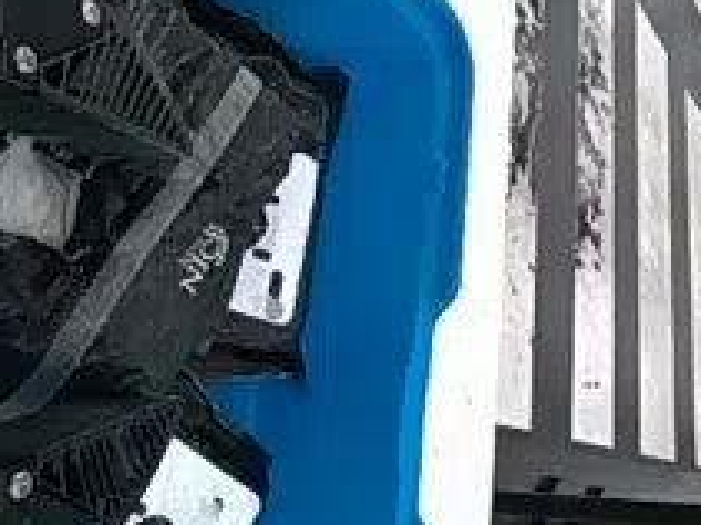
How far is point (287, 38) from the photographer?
0.294 m

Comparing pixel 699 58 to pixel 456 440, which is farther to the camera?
pixel 699 58

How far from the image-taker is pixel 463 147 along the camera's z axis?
0.944ft

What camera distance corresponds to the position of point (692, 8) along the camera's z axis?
4.566 metres

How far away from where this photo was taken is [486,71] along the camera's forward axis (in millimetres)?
489

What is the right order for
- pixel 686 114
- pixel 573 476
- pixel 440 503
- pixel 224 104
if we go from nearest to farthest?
pixel 224 104, pixel 440 503, pixel 573 476, pixel 686 114

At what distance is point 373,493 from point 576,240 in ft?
8.077

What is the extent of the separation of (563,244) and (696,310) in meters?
1.832

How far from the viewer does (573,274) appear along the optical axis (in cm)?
250.1

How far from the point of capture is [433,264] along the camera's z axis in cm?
27.1

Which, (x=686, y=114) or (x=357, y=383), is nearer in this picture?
(x=357, y=383)

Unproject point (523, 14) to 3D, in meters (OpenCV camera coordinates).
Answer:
(0.582, -0.831, 2.381)

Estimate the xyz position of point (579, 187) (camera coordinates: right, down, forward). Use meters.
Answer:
(0.860, -0.280, 2.636)

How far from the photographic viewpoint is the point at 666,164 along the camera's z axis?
3.630 metres

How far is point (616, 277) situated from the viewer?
2851 millimetres

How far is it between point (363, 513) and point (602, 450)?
8.433 feet

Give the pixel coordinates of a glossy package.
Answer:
(151,317)

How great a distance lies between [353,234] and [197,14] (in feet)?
0.328
